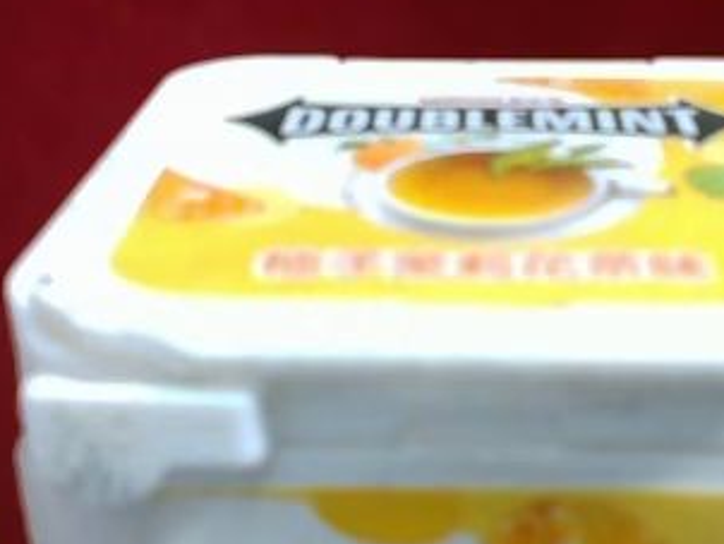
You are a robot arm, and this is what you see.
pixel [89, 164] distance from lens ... 389 mm
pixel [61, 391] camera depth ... 67 mm
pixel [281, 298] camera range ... 69 mm
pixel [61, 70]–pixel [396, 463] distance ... 344 mm
